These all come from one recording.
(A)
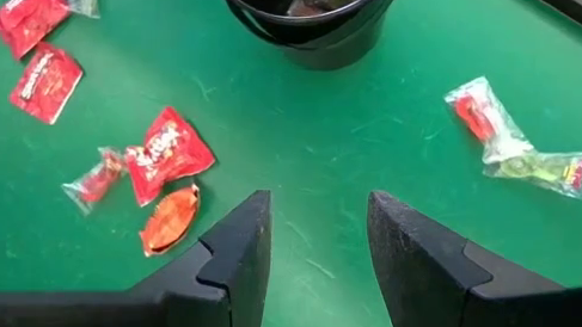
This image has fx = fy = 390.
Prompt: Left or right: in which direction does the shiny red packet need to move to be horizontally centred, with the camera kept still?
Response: right

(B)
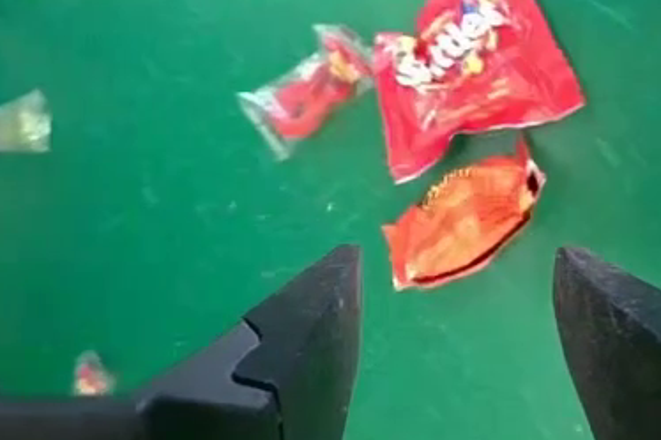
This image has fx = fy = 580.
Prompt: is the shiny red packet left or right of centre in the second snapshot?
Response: right

